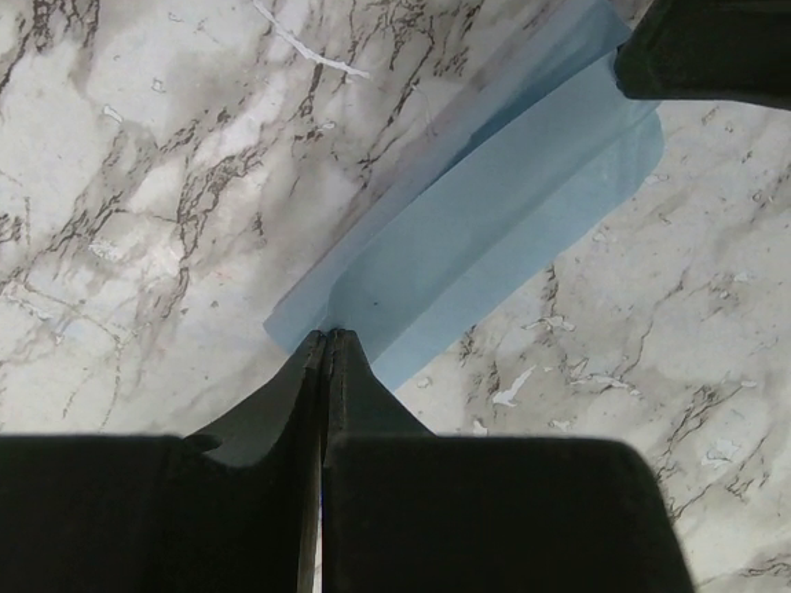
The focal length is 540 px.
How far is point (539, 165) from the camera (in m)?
0.15
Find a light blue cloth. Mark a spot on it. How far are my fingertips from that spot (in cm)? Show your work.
Where the fingertips would meet: pixel (329, 342), depth ~ 14.9 cm
Light blue cloth: pixel (550, 150), depth ~ 15.2 cm
Forward = object depth - fingertip depth = 15.2 - 14.9 = 0.3 cm
Right of the fingertips ~ 6.2 cm
Down from the fingertips ~ -5.4 cm
Straight-line distance = sqrt(forward**2 + right**2 + down**2) = sqrt(0.3**2 + 6.2**2 + (-5.4)**2) = 8.2 cm
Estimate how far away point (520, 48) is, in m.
0.17
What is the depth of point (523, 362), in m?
0.20
